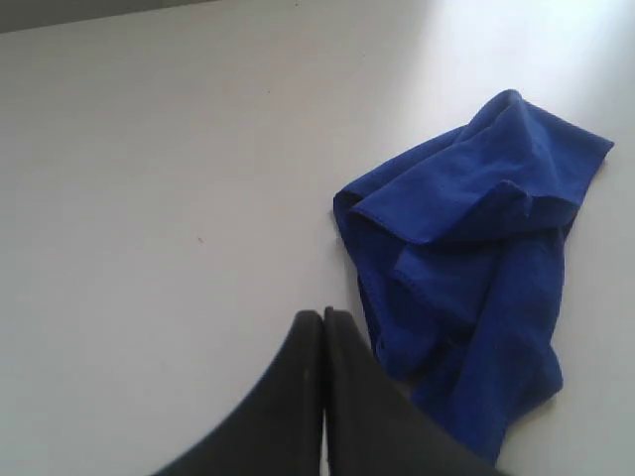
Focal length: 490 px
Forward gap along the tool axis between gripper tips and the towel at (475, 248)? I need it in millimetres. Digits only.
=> 206
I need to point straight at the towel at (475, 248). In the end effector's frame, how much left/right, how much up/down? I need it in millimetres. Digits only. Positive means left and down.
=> [-108, 67]
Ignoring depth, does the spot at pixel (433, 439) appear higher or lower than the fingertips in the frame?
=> lower
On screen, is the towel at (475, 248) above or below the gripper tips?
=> above
